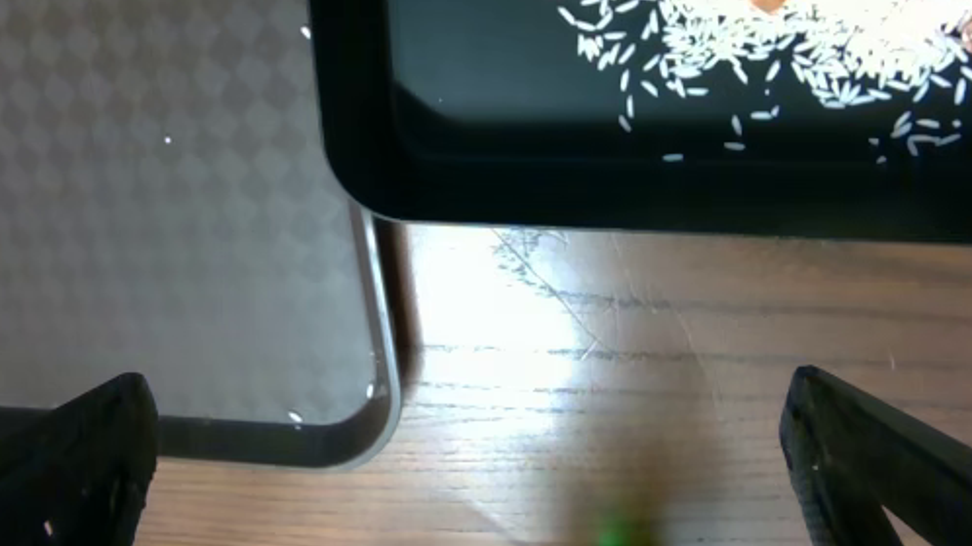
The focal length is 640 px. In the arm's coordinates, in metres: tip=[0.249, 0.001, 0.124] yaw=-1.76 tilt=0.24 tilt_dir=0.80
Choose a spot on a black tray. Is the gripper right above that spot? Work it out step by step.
Black tray: pixel (473, 137)
Where the gripper would land: (531, 199)
Offset right in the picture ≈ -0.023 m
Offset up in the picture ≈ 0.015 m
Picture right, in the arm's axes = (cos(yaw), sin(yaw)) = (cos(-1.76), sin(-1.76)) = (-0.188, -0.982)
Picture up, in the arm's axes = (-sin(yaw), cos(yaw)) = (0.982, -0.188)
Move = offset right × picture right + offset up × picture up = -0.023 × (-0.188, -0.982) + 0.015 × (0.982, -0.188) = (0.019, 0.020) m
New position = tip + move = (0.249, 0.001) + (0.019, 0.020) = (0.268, 0.021) m
Length of the move = √(0.019² + 0.020²) = 0.028 m
Lined up (within 0.02 m)? 0.028 ≥ 0.02, so no
